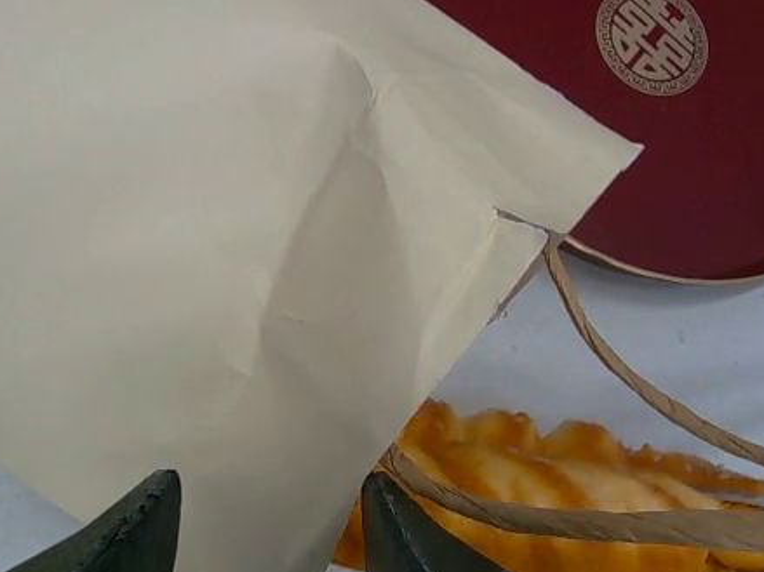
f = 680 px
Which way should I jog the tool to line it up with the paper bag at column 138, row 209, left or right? left
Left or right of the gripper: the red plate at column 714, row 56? right
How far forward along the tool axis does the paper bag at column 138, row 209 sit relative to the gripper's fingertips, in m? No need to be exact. 0.07 meters
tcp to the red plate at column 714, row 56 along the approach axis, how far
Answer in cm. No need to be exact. 31 centimeters
